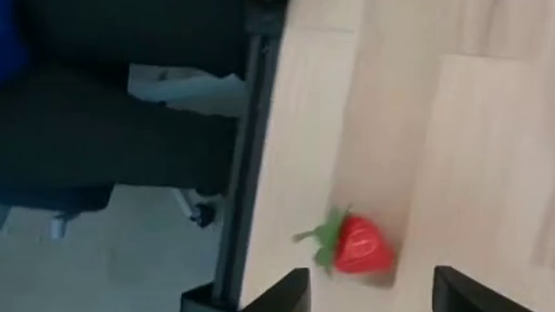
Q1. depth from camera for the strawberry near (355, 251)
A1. about 21.2 cm

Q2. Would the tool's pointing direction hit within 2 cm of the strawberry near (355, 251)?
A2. no

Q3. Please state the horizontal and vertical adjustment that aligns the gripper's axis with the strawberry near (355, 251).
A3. right by 0.2 cm / down by 3.7 cm

